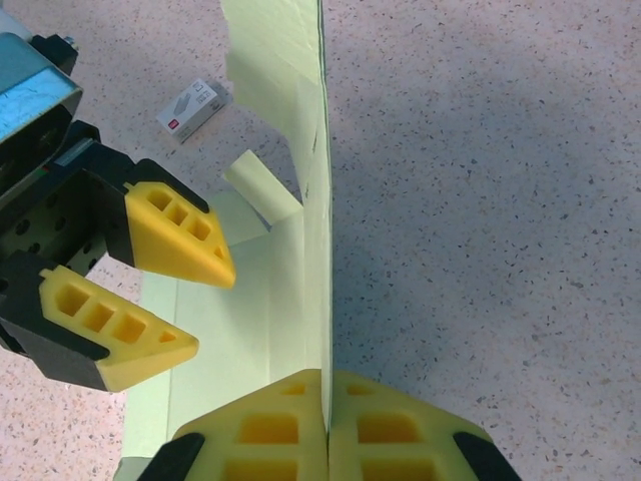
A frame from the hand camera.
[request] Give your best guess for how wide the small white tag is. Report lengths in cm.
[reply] 3.4 centimeters
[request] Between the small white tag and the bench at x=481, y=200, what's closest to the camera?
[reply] the bench
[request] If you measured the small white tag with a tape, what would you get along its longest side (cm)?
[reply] 5.4 centimeters
